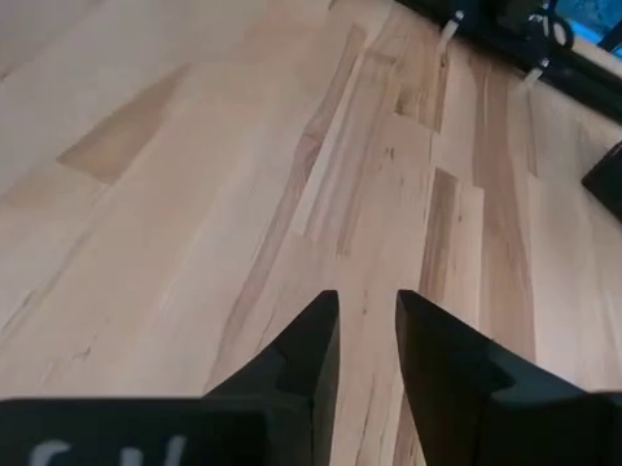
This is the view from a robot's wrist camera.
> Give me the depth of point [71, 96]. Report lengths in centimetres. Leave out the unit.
24.5
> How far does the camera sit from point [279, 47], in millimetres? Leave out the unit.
329
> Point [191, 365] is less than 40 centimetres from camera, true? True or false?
True
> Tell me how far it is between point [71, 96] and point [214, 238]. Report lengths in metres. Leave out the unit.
0.118
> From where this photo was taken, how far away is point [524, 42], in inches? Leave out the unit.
16.8
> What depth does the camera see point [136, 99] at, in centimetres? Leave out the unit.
25.9
